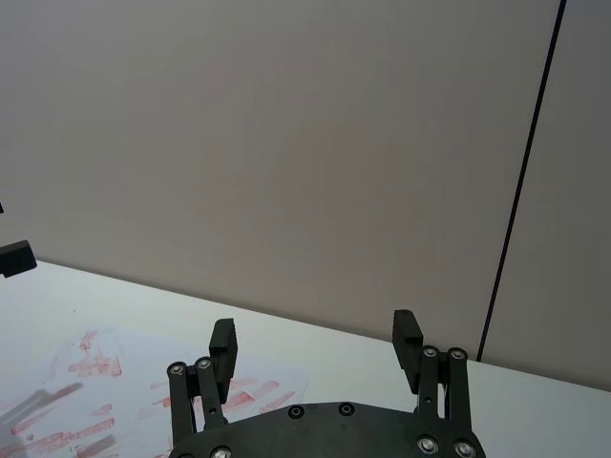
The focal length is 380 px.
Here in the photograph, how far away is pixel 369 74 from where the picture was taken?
0.418 m

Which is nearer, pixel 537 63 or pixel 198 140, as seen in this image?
pixel 537 63

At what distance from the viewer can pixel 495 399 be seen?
0.396m

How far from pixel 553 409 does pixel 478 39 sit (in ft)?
1.288

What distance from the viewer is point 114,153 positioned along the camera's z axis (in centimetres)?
54.2

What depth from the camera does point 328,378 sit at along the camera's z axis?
1.343 ft

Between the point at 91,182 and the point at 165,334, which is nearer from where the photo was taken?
the point at 165,334

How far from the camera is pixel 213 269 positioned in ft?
1.776

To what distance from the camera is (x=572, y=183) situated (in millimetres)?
386

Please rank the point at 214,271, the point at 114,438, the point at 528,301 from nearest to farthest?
the point at 114,438 < the point at 528,301 < the point at 214,271

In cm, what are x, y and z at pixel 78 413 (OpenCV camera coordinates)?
(-21.7, 17.5, 35.2)

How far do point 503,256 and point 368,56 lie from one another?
271 millimetres

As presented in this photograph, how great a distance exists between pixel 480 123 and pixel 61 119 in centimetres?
56.9

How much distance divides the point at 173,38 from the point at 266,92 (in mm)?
144

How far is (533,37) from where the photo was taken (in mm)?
362

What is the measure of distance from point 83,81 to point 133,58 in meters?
0.087

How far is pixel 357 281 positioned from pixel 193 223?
0.244 m

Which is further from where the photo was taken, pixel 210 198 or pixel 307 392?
pixel 210 198

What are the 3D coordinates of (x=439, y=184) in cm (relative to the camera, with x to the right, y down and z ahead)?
(15.0, -5.0, 42.4)

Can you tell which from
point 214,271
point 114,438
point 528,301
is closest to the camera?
point 114,438

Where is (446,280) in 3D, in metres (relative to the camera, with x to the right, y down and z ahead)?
(0.166, 0.061, 0.448)

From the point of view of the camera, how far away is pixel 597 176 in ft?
1.240

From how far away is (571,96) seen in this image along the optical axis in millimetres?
368
